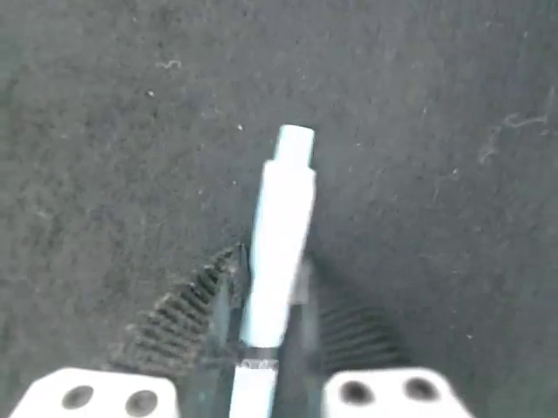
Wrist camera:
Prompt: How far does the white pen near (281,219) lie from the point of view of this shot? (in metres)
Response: 0.111

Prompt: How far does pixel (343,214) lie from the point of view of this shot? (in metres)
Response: 0.120

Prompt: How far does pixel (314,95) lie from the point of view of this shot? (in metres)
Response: 0.113

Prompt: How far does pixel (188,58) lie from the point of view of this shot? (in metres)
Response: 0.107

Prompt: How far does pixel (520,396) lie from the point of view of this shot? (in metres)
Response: 0.138

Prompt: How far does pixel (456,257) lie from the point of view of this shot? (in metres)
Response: 0.128

